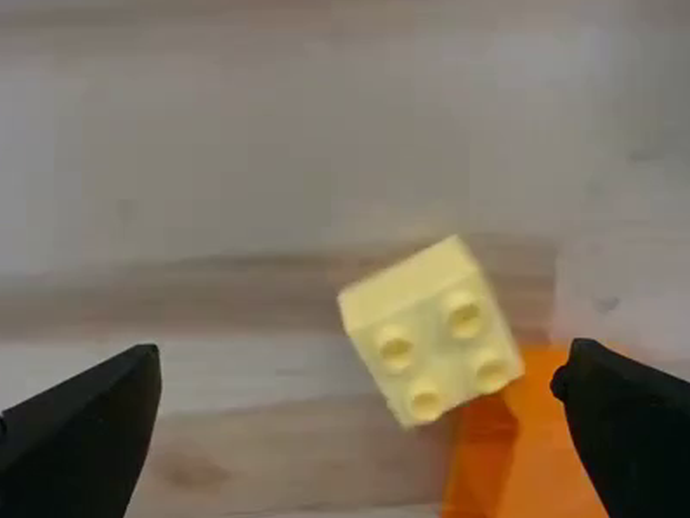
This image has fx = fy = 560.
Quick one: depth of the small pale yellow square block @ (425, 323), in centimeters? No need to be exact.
12 centimeters.
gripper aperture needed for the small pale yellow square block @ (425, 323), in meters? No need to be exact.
0.03 meters.
